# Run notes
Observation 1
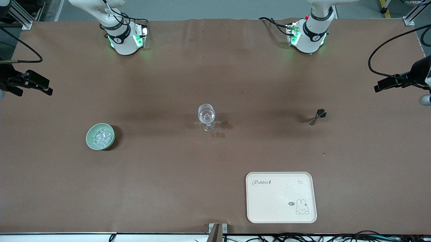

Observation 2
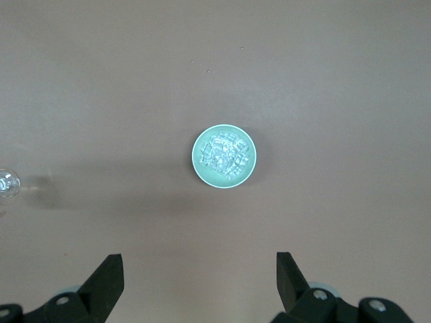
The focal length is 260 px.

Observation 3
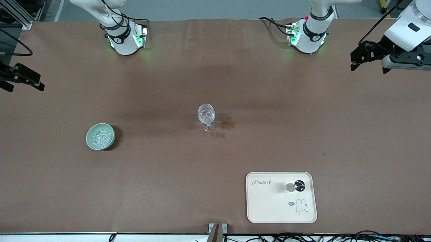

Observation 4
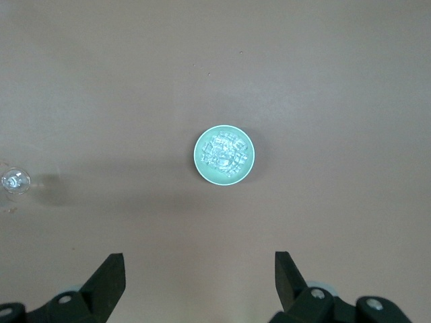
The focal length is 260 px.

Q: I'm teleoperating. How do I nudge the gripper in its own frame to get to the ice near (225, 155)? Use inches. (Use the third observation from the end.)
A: Right 1.3 in / up 1.1 in / forward 16.2 in
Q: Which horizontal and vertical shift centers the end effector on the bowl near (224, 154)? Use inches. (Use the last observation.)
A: Right 1.3 in / up 1.0 in
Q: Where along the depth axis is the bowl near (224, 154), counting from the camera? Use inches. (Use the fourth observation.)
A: 23.7 in
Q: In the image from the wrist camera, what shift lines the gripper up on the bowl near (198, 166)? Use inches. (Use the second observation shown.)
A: Left 1.0 in / up 0.2 in
